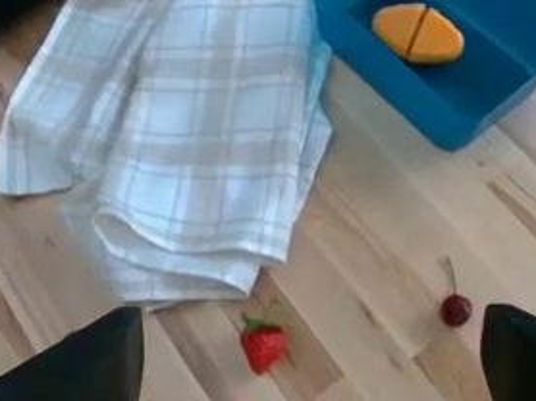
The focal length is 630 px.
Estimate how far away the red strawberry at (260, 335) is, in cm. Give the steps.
Real size ~ 3.5 cm
Opposite edges: (253, 318), (273, 364)
Size in the image = sqrt((273 - 253)**2 + (364 - 318)**2) = 50 px
Depth = focal length * real size / size in the image = 630 * 3.5 / 50 = 44.1 cm
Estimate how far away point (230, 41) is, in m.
0.524
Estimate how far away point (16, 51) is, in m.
0.577
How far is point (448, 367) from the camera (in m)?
0.440
